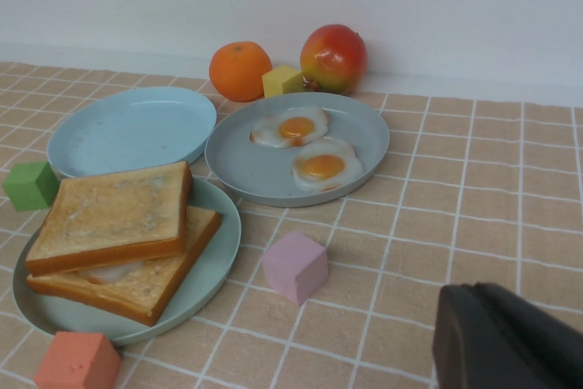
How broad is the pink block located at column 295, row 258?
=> 1.9 inches
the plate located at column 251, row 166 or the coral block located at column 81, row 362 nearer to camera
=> the coral block
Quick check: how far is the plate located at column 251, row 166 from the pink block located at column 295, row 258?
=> 6.5 inches
